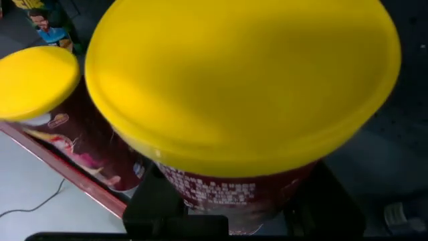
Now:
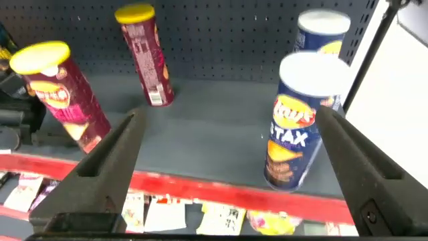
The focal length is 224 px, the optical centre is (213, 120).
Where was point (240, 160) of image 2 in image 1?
out of view
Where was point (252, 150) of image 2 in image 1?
out of view
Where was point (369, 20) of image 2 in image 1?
out of view
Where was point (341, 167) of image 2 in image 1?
on the gripper
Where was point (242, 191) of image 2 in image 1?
out of view
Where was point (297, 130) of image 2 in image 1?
out of view
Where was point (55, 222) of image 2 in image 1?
on the gripper
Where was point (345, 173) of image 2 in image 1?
on the gripper
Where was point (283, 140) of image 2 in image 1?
out of view
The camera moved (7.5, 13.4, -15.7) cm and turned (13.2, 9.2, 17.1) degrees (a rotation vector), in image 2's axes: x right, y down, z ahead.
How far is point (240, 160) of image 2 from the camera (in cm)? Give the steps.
Match in image 1: out of view, so can't triangulate
Depth ≈ 39.0 cm
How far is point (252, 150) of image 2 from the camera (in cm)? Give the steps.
Match in image 1: out of view, so can't triangulate
Depth ≈ 40.5 cm
